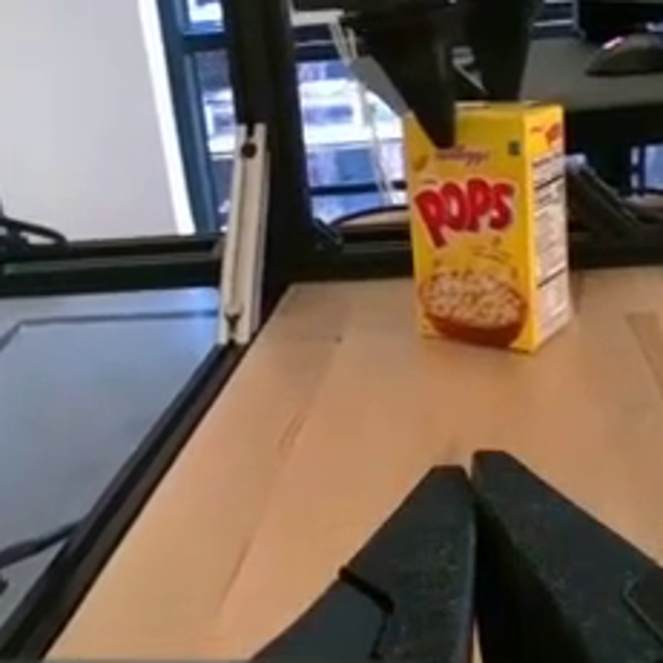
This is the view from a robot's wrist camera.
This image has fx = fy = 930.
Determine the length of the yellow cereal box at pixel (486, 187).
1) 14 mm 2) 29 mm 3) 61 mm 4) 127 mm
4
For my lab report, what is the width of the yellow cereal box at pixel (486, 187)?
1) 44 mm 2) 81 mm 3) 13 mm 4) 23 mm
2
